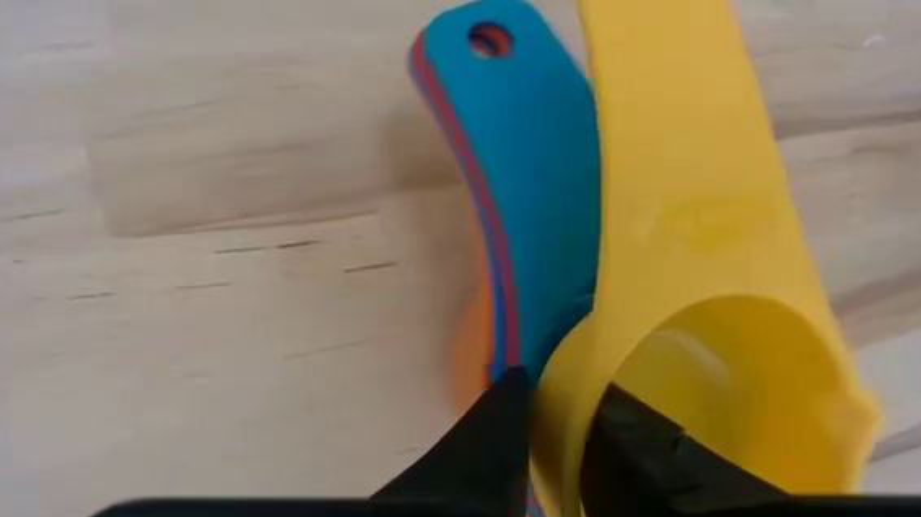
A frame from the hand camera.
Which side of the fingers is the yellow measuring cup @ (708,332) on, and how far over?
33 mm right

